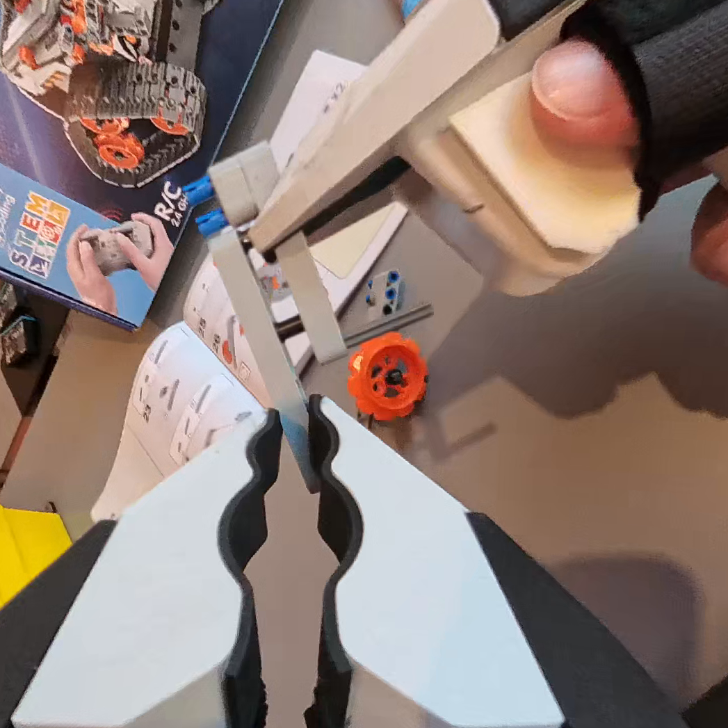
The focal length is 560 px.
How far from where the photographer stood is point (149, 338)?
1.398 feet

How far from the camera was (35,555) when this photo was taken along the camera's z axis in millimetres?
399

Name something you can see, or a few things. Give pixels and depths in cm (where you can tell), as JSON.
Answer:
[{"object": "orange wheel", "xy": [388, 375], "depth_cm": 26.4}, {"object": "small grey beam assembly", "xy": [256, 270]}, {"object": "grey table", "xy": [571, 516], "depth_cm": 22.8}, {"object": "big blue kit box", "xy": [7, 32], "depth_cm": 31.6}]

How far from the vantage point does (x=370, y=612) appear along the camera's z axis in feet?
0.241

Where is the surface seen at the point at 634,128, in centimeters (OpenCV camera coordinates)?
(4.8, -4.0, 11.8)

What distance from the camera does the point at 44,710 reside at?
2.18 inches

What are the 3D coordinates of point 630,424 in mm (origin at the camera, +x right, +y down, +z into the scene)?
(99, 27, 226)

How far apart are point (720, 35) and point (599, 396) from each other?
148 mm

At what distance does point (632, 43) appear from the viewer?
0.359ft

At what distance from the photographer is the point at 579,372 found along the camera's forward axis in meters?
0.241

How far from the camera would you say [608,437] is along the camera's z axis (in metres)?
0.228

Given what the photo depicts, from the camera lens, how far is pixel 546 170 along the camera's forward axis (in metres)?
0.126
